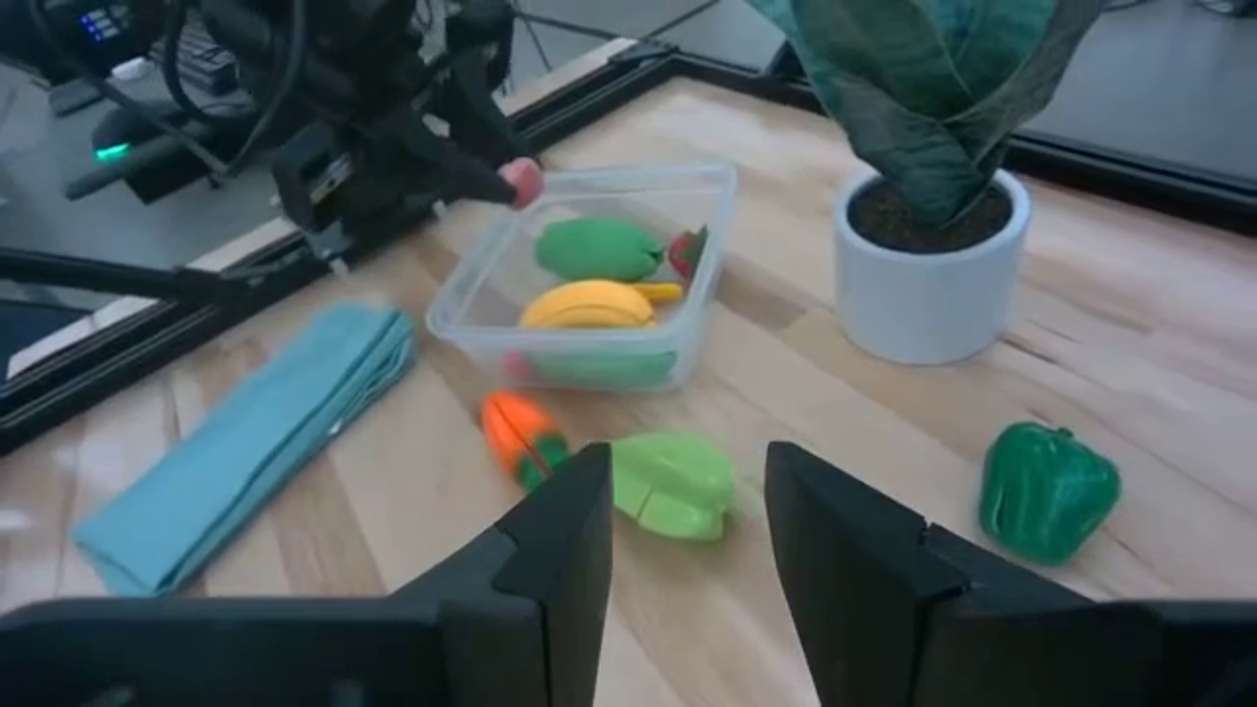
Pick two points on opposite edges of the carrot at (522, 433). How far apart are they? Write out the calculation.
Actual span ≈ 3.7 cm
Edges: (493, 451), (550, 417)
Span in the image = √((550 − 493)² + (451 − 417)²) = 66 px
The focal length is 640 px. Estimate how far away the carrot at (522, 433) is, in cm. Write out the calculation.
Depth = focal length × actual span / span in the image = 640 × 3.7 / 66 = 35.9 cm
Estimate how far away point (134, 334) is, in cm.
56.0
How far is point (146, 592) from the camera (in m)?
0.359
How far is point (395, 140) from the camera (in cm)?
34.8
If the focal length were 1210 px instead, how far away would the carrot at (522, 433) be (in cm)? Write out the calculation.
Depth = focal length × actual span / span in the image = 1210 × 3.7 / 66 = 67.8 cm
